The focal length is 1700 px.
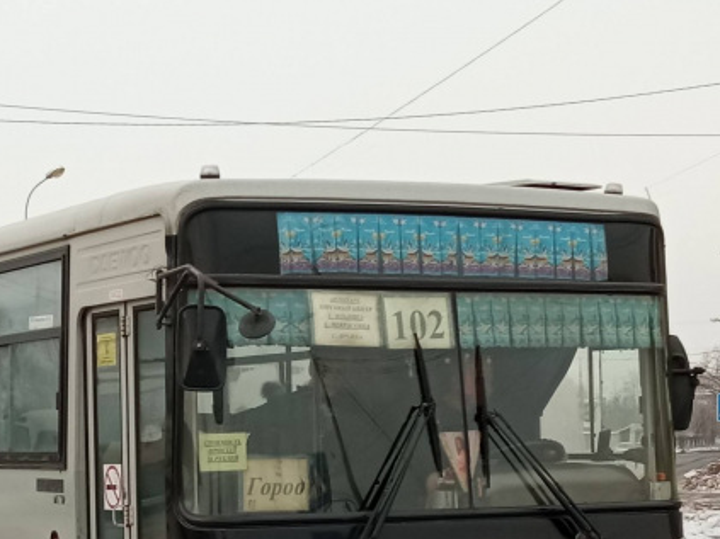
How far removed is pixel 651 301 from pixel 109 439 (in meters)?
2.43

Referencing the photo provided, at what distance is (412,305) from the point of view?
22.8 feet

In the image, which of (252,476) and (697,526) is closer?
(252,476)

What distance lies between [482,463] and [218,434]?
42.6 inches

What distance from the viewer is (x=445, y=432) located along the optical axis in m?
6.80

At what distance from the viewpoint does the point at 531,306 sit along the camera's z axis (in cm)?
720

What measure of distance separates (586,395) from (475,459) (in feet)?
2.11

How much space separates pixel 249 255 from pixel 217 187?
1.02 feet

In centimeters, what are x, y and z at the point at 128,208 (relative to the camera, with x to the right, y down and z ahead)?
(-97, -26, 713)

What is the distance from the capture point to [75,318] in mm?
7492

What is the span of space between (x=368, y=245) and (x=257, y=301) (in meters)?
0.56

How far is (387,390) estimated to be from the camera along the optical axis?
22.2 ft

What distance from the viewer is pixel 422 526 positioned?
667 centimetres

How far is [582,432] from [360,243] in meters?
1.23

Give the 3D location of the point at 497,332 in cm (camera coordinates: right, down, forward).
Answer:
(56, 26, 706)

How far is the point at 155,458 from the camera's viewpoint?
267 inches

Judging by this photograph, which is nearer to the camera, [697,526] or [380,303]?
[380,303]

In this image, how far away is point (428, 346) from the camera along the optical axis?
271 inches

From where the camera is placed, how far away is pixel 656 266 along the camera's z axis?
7.67 m

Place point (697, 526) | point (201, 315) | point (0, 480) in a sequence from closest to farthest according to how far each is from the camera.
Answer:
1. point (201, 315)
2. point (0, 480)
3. point (697, 526)

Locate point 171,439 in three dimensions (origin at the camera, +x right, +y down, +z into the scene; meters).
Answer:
(-0.74, 0.67, 6.63)

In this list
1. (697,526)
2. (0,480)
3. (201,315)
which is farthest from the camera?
(697,526)
